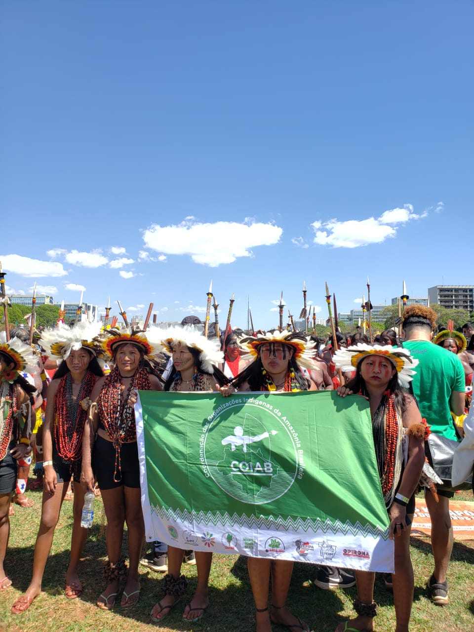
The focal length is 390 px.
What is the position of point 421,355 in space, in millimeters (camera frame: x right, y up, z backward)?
(1731, -368, -3680)

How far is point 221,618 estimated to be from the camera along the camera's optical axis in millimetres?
3223

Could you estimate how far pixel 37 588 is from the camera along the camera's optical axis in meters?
3.47

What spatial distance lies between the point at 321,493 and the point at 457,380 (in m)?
1.76

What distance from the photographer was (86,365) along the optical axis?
148 inches

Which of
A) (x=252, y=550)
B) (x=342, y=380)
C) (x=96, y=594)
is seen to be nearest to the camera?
(x=252, y=550)

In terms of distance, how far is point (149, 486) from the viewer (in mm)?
3320

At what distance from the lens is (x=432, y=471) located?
114 inches

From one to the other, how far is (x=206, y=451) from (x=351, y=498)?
116cm

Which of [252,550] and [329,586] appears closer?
[252,550]

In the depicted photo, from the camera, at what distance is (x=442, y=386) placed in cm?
361

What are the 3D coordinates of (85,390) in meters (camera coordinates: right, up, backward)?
(-1.43, -0.70, -3.69)

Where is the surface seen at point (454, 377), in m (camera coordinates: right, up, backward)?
(2.01, -0.57, -3.62)

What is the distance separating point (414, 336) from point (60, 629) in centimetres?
398

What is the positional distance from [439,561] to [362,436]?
167cm

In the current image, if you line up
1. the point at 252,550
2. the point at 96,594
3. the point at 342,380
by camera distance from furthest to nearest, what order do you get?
the point at 342,380
the point at 96,594
the point at 252,550

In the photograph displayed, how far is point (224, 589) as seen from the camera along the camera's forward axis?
3613 mm

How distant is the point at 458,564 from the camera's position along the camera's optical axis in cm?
396

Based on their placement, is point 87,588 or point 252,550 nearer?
point 252,550

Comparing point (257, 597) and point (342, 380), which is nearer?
point (257, 597)

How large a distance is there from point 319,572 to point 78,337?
3168mm

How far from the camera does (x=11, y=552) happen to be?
4219 millimetres

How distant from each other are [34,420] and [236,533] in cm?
355
